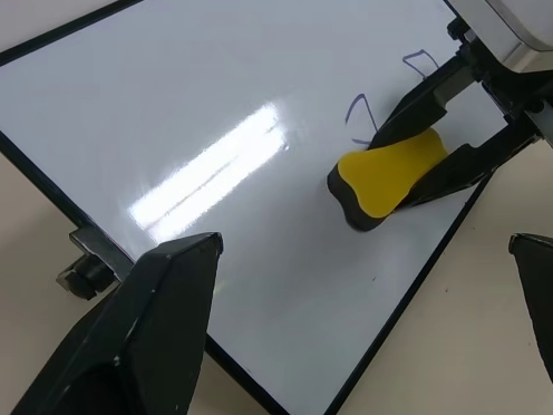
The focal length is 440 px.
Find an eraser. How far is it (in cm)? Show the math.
Position in the image: (390, 175)
Endpoints: (368, 150), (407, 195)
Span in the image = √((407 − 368)² + (195 − 150)²) = 60 px
Real span ≈ 2.9 cm
Distance = focal length × real span / span in the image = 440 × 2.9 / 60 = 21.3 cm
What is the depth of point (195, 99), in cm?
20.2
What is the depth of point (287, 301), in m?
0.198
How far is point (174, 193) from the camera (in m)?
0.187
